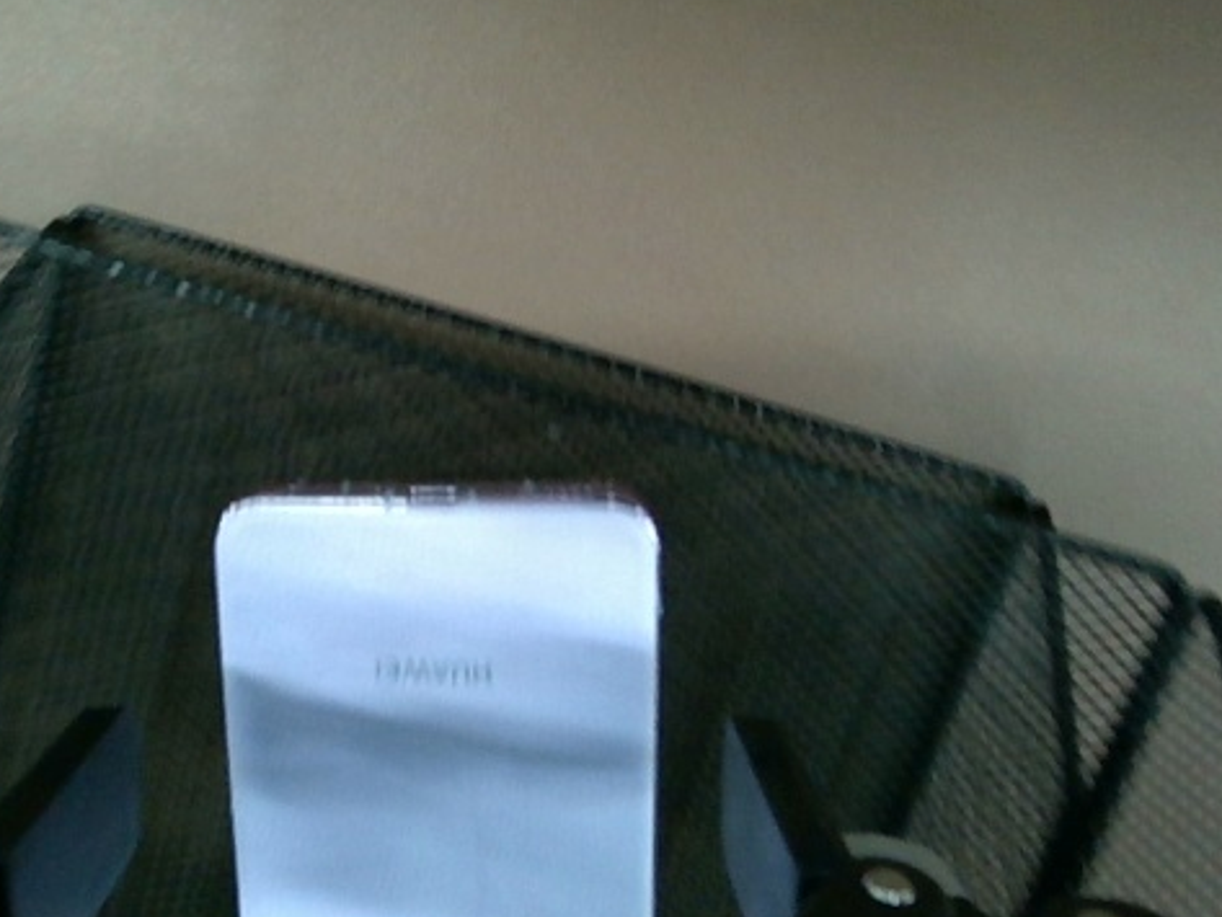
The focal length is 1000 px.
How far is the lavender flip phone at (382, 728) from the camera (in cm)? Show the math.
Physical size ≈ 7.2 cm
Edges: (225, 726), (657, 732)
Apparent size = √((657 − 225)² + (732 − 726)²) = 432 px
Depth = focal length × physical size / apparent size = 1000 × 7.2 / 432 = 16.7 cm
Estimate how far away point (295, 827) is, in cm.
17.1
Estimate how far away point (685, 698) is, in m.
0.254
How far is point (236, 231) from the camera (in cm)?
23.9
